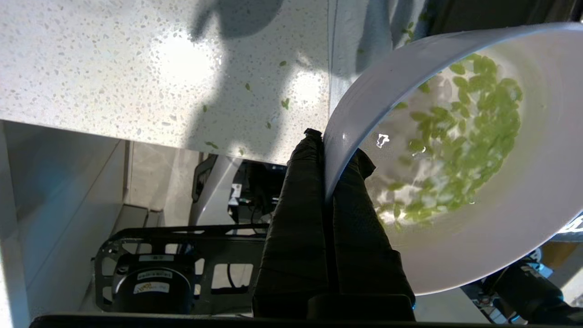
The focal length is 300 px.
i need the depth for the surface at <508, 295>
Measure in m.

0.575 meters

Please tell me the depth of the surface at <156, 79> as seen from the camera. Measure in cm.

31.3 centimeters

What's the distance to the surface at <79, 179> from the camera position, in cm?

69.7 centimeters

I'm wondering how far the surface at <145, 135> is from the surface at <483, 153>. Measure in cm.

33.1 centimeters

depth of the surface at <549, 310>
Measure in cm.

51.8 centimeters

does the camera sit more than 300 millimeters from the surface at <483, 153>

no

